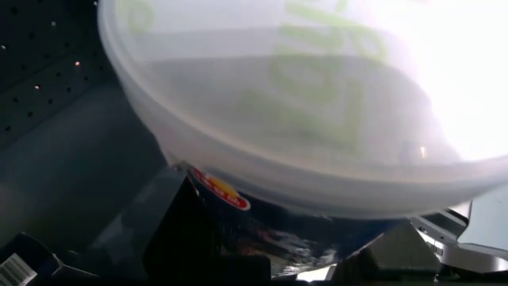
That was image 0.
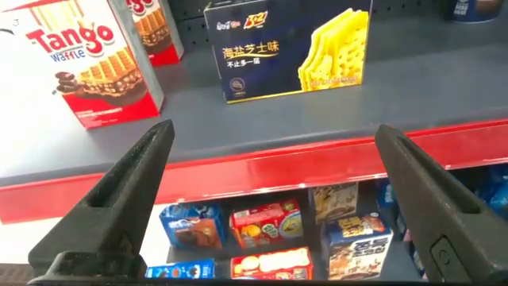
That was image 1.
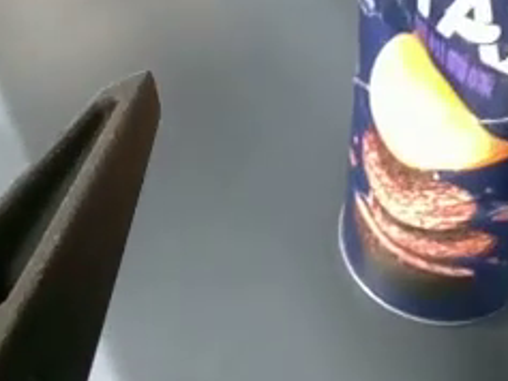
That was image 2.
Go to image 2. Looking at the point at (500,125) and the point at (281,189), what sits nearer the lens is the point at (500,125).
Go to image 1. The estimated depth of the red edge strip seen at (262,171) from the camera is 25 centimeters.
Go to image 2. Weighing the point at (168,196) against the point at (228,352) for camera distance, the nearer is the point at (228,352).
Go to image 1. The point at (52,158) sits 28 centimeters from the camera.
